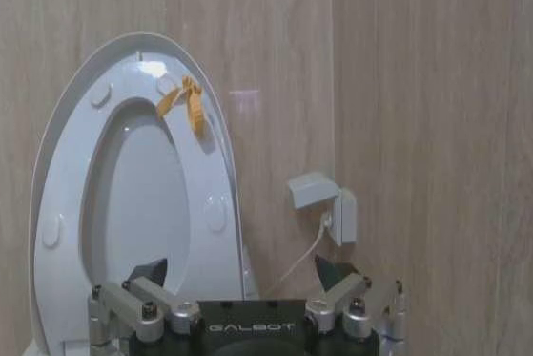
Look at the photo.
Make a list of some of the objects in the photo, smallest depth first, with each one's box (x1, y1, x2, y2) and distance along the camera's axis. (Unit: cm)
- yellow ribbon: [156, 76, 204, 138], 56.5 cm
- white electrical outlet box: [330, 189, 357, 246], 77.3 cm
- white power cord: [264, 211, 331, 297], 81.9 cm

